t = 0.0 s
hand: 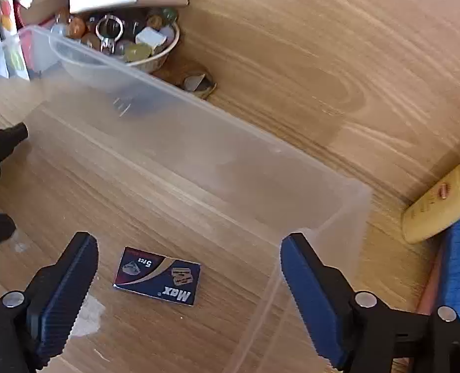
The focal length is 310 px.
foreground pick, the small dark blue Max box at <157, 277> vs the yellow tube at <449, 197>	The small dark blue Max box.
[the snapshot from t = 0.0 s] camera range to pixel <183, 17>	246 mm.
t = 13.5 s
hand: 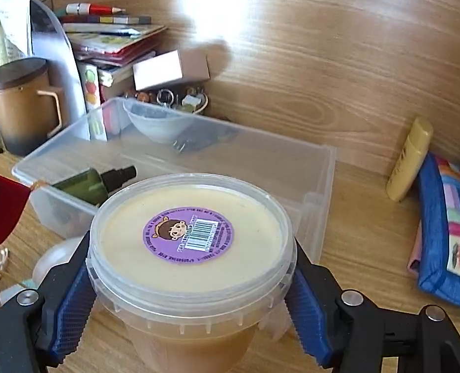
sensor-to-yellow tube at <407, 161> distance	315 mm.
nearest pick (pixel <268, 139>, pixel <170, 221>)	Pixel <170, 221>.
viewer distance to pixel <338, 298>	81 mm.
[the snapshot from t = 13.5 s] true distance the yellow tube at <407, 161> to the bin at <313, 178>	124 mm.
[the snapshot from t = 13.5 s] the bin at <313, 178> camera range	309 mm.
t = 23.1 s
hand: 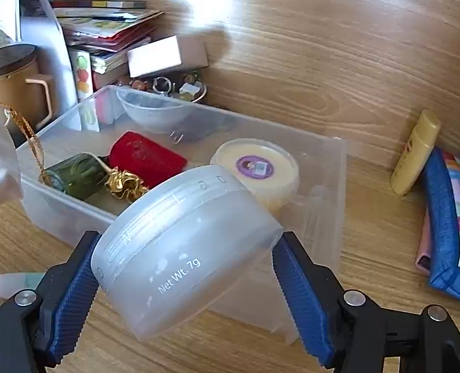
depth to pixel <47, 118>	314 mm.
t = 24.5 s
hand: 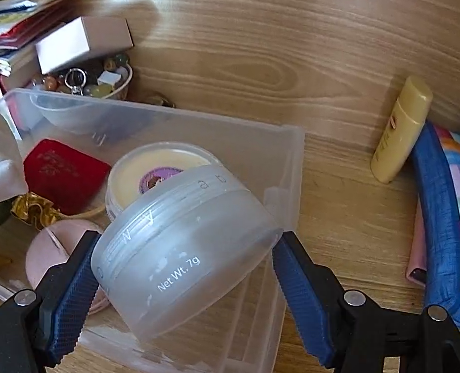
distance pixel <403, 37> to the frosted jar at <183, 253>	270 mm.
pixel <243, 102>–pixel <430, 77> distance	200 mm.
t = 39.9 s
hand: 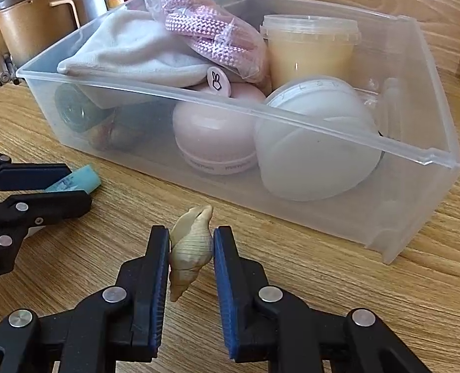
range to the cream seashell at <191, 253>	119 mm.
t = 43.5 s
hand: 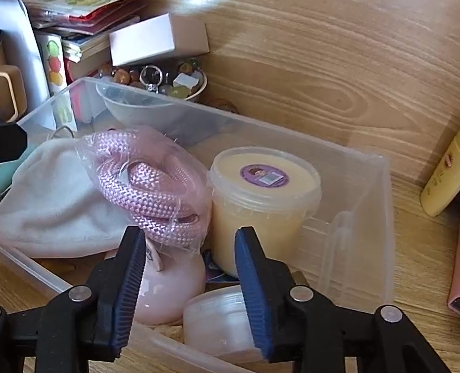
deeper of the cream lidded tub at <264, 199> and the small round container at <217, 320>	The cream lidded tub.
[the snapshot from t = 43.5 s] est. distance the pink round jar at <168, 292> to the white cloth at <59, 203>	74 mm.
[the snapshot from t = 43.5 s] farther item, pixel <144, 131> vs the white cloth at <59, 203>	Pixel <144, 131>.
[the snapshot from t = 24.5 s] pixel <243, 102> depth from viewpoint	314 mm.
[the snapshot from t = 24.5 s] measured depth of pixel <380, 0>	206 mm.
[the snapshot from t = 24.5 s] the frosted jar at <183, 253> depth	79 mm.
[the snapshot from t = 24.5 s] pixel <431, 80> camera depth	240 mm.
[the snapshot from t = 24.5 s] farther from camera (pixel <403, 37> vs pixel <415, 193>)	Pixel <415, 193>.
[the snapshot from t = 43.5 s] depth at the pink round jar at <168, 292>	156 mm.
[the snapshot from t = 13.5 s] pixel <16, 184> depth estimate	149 mm.
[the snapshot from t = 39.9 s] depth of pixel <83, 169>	186 mm.
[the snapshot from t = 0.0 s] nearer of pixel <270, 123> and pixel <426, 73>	Pixel <426, 73>.
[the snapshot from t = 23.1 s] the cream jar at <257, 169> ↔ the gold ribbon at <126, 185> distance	125 mm.
